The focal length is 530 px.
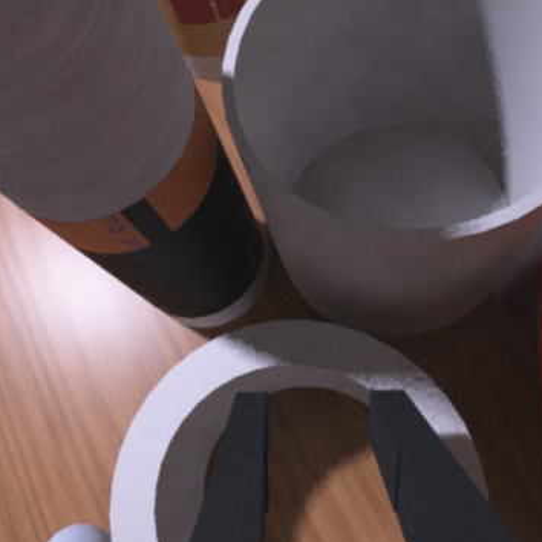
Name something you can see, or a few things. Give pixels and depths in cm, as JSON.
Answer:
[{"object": "bottle", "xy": [62, 92], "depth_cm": 9.2}, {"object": "mug", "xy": [420, 104], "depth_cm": 20.6}]

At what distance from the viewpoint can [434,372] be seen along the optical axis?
0.618 ft

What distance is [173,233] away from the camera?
0.14m

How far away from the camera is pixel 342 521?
0.18 meters

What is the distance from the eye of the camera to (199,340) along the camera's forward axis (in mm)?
207

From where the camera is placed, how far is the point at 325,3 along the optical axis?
0.16 metres

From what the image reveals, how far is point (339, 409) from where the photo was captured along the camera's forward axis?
189 mm

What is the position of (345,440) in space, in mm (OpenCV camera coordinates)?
(27, 61, 185)

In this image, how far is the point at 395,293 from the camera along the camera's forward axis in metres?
0.14

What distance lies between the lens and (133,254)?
13.6 cm

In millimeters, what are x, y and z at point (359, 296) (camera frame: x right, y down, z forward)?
(26, 8, 155)
